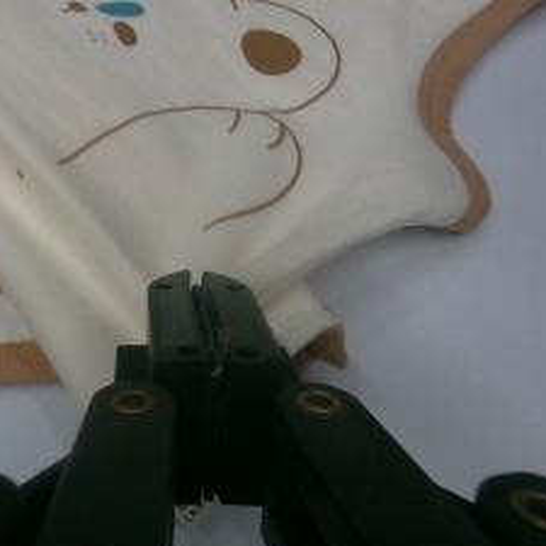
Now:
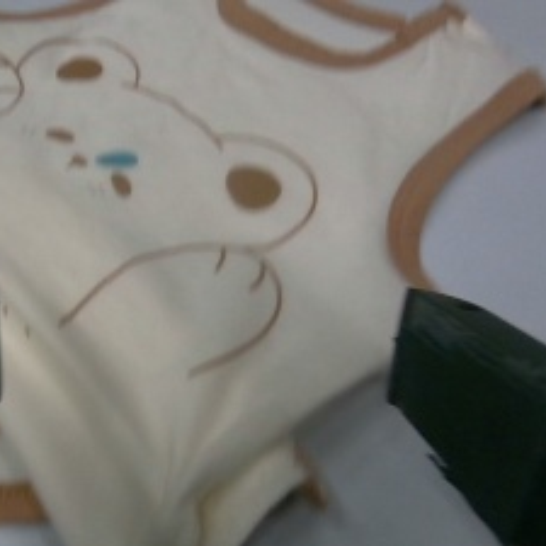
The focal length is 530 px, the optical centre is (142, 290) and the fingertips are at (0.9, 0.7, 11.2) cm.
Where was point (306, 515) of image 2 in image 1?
[321, 375]
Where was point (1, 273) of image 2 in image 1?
out of view
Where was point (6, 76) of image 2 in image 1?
out of view
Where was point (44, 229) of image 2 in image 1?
[38, 72]
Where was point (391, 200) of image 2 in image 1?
[423, 69]
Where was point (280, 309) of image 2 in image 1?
[301, 169]
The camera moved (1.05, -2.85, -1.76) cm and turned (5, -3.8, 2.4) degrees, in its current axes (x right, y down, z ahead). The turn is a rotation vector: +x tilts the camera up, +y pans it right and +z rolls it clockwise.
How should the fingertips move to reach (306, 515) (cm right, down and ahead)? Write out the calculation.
In image 1: (321, 375)
Lens distortion: small
Without the rotation = (321, 375) rotated by (-5, 3.8, -2.4) degrees = (369, 417)
Shift in y = 417 − 515 = -98 px
Pixels from centre = 417 − 290 = 127 px
Depth = (focal length × move down − pixels from centre × move ahead) / shift = (530 × (-2.85) − 127 × (-1.76)) / (-98) = (-1510.5 − (-223.52)) / (-98) = -1286.98 / (-98) = 13.1 cm
Right of the camera = (x − centre x) × depth / focal length = (306 − 142) × 13.1 / 530 = 4.1 cm
Down from the camera = (y − centre y) × depth / focal length = (515 − 290) × 13.1 / 530 = 5.6 cm
Offset = (right, down, depth) − fingertips = (4.1, 5.6, 13.1) − (0.9, 0.7, 11.2) = (3.2, 4.9, 1.9) cm
Between the fingers? no
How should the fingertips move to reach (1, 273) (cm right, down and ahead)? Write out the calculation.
In image 1: out of view, so can't triangulate
Estimated depth ≈ 18.3 cm
Right of the camera = (x − centre x) × depth / focal length = (1 − 142) × 18.3 / 530 = -4.9 cm
Down from the camera = (y − centre y) × depth / focal length = (273 − 290) × 18.3 / 530 = -0.6 cm
Offset = (right, down, depth) − fingertips = (-4.9, -0.6, 18.3) − (0.9, 0.7, 11.2) = (-5.8, -1.3, 7.1) cm
Between the fingers? no
